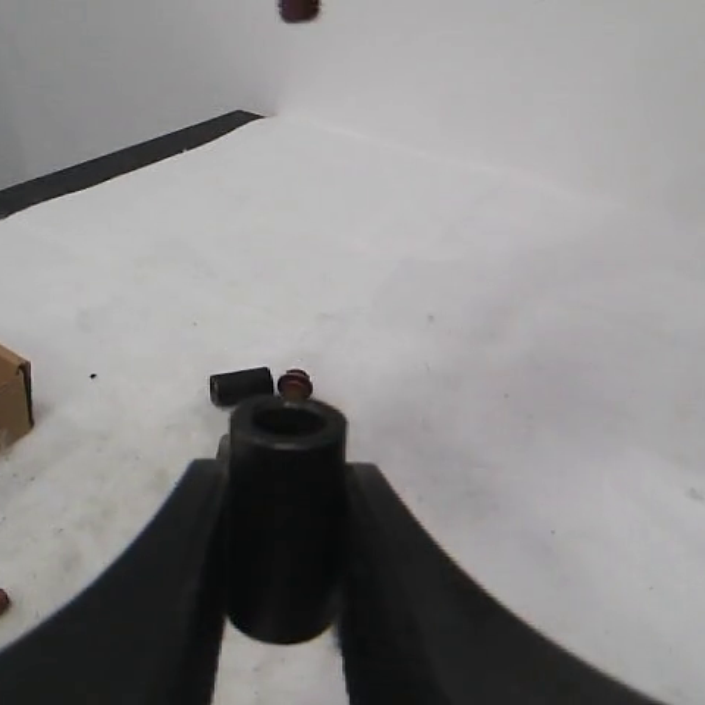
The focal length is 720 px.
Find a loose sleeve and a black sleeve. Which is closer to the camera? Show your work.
Loose sleeve: at (241, 387), depth ≈ 40.5 cm
Black sleeve: at (287, 566), depth ≈ 10.3 cm
Compare the depths: 10.3 < 40.5
Closer to the camera: black sleeve
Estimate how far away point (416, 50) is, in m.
0.727
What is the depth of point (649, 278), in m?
0.563
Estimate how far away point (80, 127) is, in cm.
108.8
